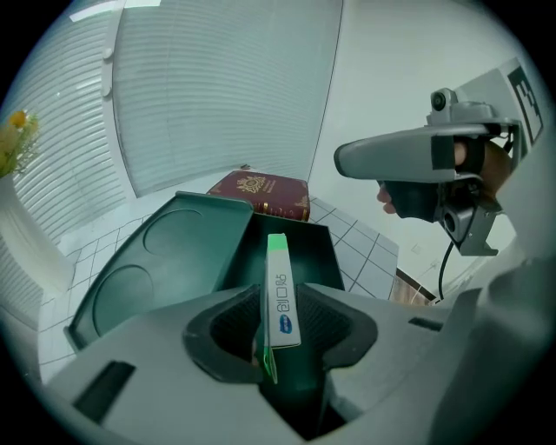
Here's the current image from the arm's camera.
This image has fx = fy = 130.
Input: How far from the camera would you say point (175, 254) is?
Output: 11.5 cm.
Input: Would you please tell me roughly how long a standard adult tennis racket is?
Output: A standard adult tennis racket is about 69 centimetres (27 inches) long.
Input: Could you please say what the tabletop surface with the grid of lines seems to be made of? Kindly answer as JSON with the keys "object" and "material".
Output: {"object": "tabletop surface", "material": "tile"}
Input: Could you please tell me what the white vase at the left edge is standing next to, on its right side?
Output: The vase is standing next to a flat panel with two round outlines on it.
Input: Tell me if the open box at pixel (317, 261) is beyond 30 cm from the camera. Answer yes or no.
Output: No.
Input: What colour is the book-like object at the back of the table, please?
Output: Dark red or maroon
